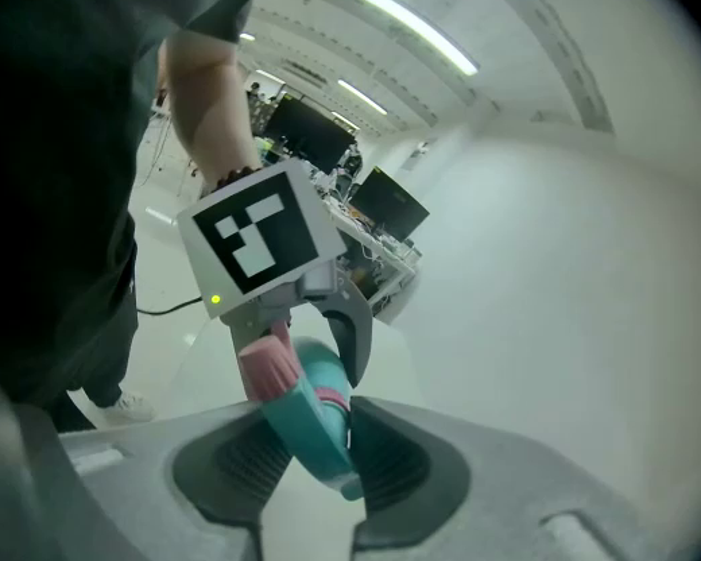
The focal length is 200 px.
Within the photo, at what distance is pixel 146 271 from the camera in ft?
3.00

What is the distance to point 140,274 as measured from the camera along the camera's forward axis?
87.8 centimetres

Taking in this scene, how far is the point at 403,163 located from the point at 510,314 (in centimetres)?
263.2

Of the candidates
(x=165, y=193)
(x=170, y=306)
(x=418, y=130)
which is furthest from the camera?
(x=418, y=130)

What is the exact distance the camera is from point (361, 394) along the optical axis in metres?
0.42

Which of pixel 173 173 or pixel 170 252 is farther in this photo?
pixel 173 173

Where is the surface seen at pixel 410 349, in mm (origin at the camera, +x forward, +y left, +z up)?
(1517, -474, -533)

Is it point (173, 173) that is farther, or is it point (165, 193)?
point (173, 173)

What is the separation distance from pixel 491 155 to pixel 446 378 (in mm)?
2043

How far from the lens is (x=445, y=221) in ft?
6.15

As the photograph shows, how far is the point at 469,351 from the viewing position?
1124 mm

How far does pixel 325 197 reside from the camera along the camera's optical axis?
1443 millimetres

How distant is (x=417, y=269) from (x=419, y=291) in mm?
268

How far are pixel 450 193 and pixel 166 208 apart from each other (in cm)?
275.4

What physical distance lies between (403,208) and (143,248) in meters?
1.96

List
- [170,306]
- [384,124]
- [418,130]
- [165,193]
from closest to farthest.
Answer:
1. [170,306]
2. [165,193]
3. [418,130]
4. [384,124]

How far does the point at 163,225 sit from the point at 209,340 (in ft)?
5.40

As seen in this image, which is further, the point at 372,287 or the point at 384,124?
the point at 384,124

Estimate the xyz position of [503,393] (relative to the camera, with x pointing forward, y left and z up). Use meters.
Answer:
(0.839, -0.797, -0.553)

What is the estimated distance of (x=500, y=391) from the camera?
85.4cm

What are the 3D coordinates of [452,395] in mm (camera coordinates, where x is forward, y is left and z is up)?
(1054, -619, -668)

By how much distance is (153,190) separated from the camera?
134.4cm

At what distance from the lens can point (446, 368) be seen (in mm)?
1185
